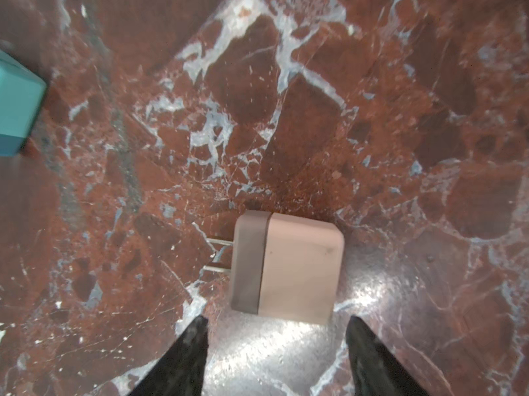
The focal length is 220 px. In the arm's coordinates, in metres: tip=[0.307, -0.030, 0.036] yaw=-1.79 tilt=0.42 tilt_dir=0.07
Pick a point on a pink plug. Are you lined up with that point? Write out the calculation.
Pink plug: at (288, 271)
Spot straight below the gripper: (273, 318)
Error right in the image ~ 0.007 m
Error up in the image ~ 0.020 m
Image right, in the arm's axes = (cos(yaw), sin(yaw)) = (cos(-1.79), sin(-1.79)) = (-0.217, -0.976)
Image up, in the arm's axes = (-sin(yaw), cos(yaw)) = (0.976, -0.217)
Move = error right * image right + error up * image up = 0.007 * (-0.217, -0.976) + 0.020 * (0.976, -0.217) = (0.018, -0.011) m
Goal = tip + move = (0.307, -0.030) + (0.018, -0.011) = (0.325, -0.041) m
Distance to move = sqrt(0.018**2 + (-0.011)**2) = 0.021 m
Lined up (within 0.02 m)? 0.021 >= 0.02, so no
